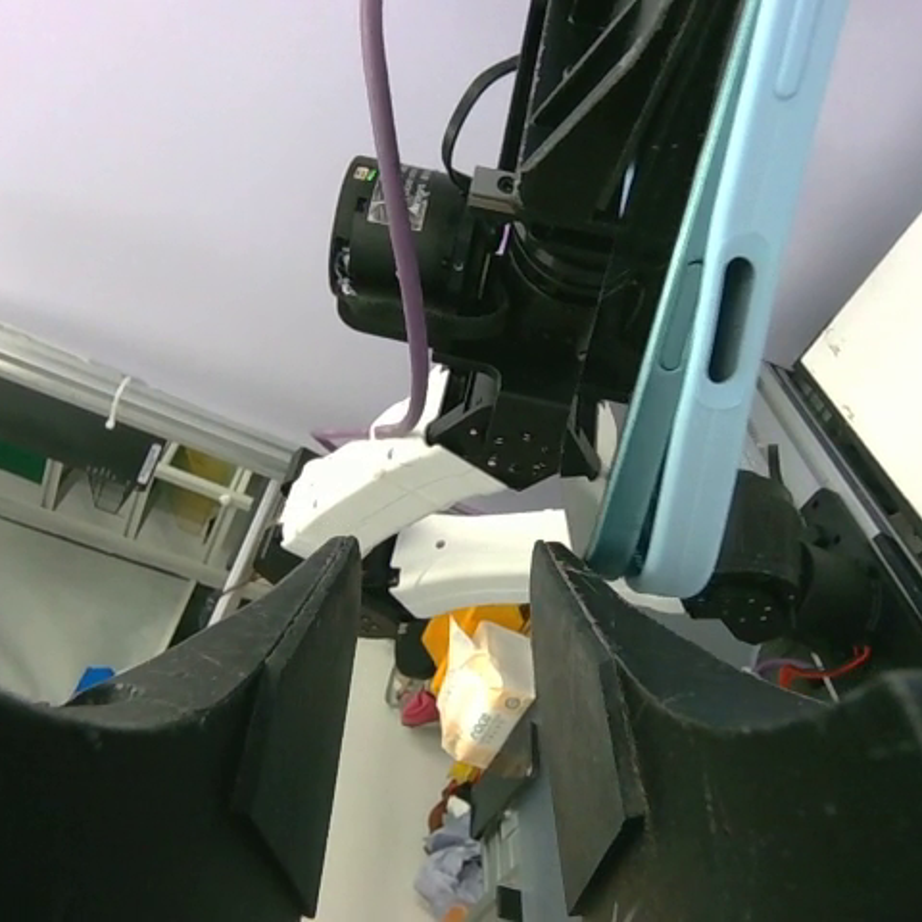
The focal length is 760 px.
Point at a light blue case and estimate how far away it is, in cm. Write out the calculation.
Location: (659, 529)
Edge pixels: (669, 274), (770, 304)
Size in the image = sqrt((770 - 669)**2 + (304 - 274)**2) = 105 px
Actual size ~ 1.6 cm
Distance = focal length * actual size / size in the image = 760 * 1.6 / 105 = 11.6 cm
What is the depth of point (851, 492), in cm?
54.1
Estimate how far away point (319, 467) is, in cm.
48.5
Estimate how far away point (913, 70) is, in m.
0.57
